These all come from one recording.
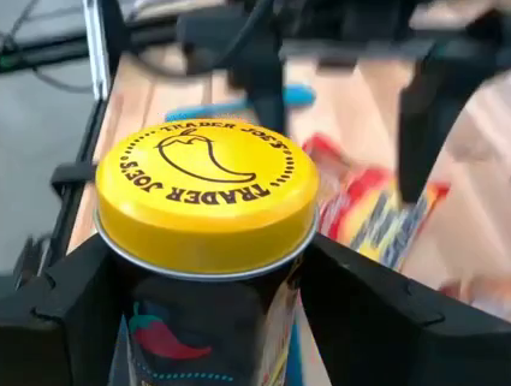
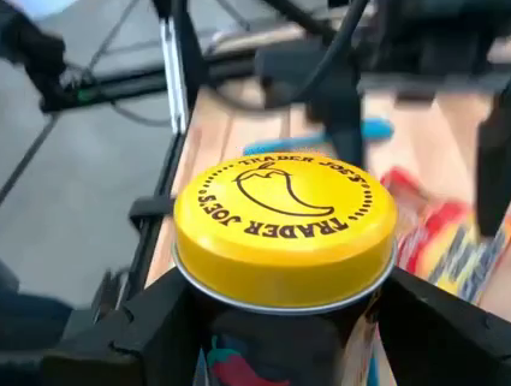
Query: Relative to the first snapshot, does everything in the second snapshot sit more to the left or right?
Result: right
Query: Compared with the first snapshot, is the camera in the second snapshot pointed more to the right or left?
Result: left
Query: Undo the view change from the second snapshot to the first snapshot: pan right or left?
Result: left
